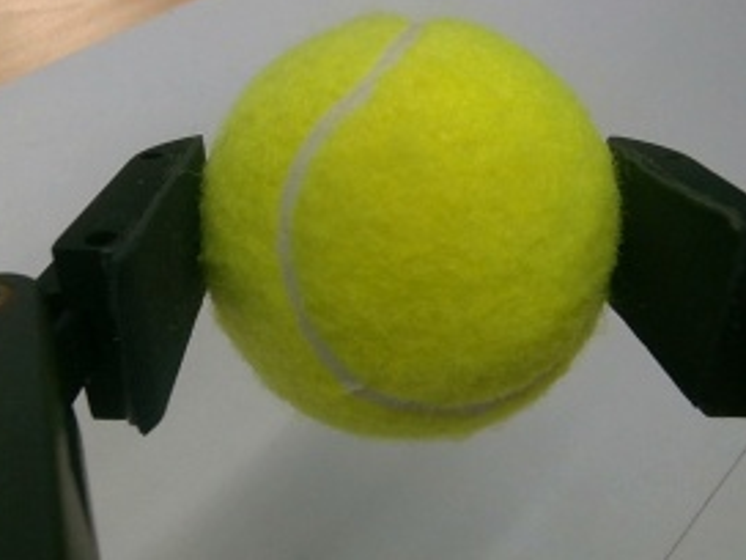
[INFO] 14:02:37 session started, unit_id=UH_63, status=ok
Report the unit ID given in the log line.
UH_63
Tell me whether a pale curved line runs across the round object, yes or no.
Yes, it does.
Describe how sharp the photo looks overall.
The image is slightly soft and grainy, but the main subject is clear.
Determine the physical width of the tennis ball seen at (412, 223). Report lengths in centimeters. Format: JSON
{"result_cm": 6.8}
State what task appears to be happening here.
A gripper appears to be grasping or holding a tennis ball between its two jaws.
